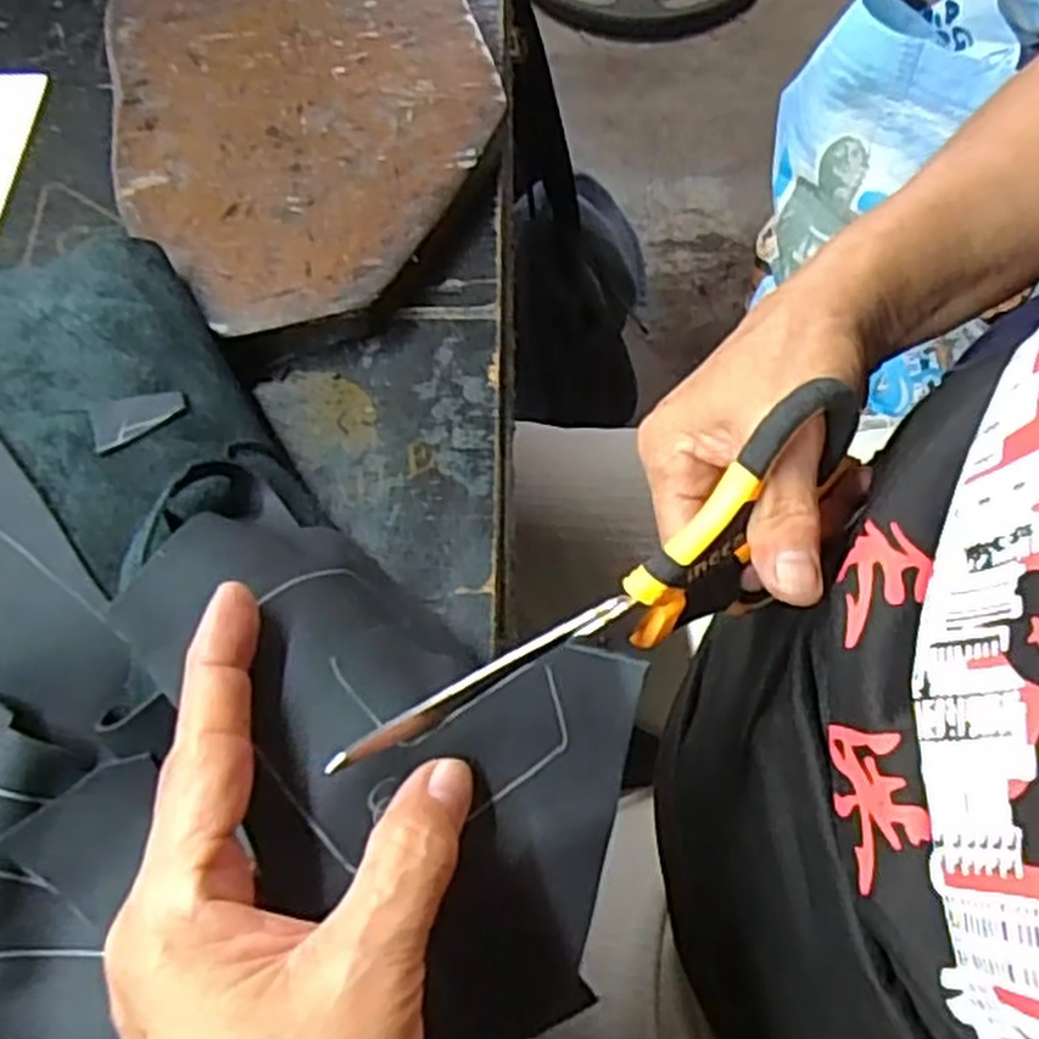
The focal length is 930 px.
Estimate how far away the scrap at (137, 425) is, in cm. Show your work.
Edges: (93, 442), (186, 398)
Real size ~ 3.5 cm
Apparent size = sqrt((186 - 93)**2 + (442 - 398)**2) = 103 px
Distance = focal length * real size / apparent size = 930 * 3.5 / 103 = 31.6 cm
